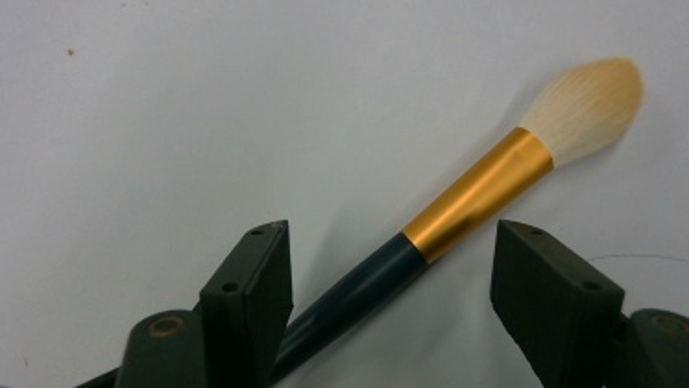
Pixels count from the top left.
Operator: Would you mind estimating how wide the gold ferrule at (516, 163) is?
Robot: That'd be about 0.015m.
